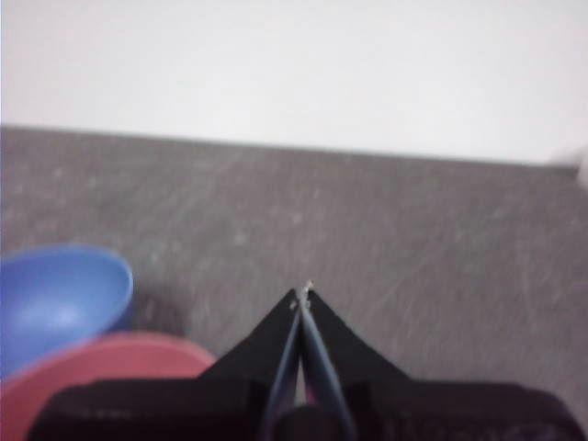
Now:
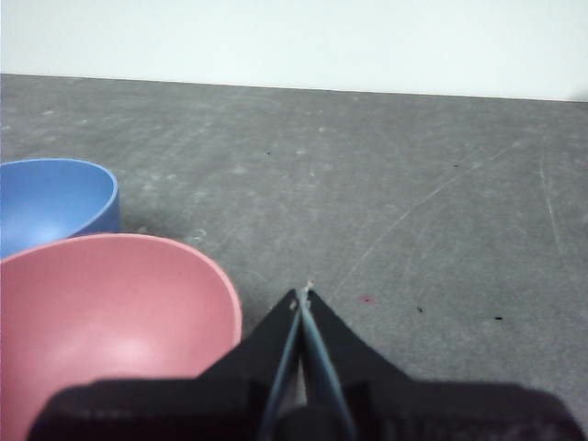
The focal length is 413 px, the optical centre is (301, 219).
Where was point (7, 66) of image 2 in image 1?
[17, 119]
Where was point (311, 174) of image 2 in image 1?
[307, 244]
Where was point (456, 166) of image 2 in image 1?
[440, 238]
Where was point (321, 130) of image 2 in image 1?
[315, 194]
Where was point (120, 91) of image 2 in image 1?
[127, 148]
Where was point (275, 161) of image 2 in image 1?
[273, 229]
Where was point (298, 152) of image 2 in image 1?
[294, 220]
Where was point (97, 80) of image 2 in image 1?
[104, 135]
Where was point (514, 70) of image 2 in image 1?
[495, 136]
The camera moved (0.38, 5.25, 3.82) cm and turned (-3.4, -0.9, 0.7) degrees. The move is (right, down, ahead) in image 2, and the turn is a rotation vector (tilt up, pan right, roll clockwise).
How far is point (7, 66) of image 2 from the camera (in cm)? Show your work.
Same point in image 1: (17, 119)
Lens distortion: small
Corrected for the turn = (17, 119) rotated by (3.4, 0.9, -0.7) degrees = (21, 97)
Parallax in y = 97 - 66 = 31 px
Pixels from centre = 97 - 219 = -122 px
Depth = (focal length * move down - pixels from centre * move ahead) / parallax = (413 * 5.25 - (-122) * 3.82) / 31 = (2168.25 - (-466.04)) / 31 = 2634.29 / 31 = 85.0 cm
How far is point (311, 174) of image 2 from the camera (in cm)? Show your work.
Same point in image 1: (307, 244)
Lens distortion: small
Corrected for the turn = (307, 244) rotated by (3.4, 0.9, -0.7) degrees = (314, 219)
Parallax in y = 219 - 174 = 45 px
Pixels from centre = 219 - 219 = 0 px
Depth = (focal length * move down - pixels from centre * move ahead) / parallax = (413 * 5.25 - 0 * 3.82) / 45 = (2168.25 - 0) / 45 = 2168.25 / 45 = 48.2 cm
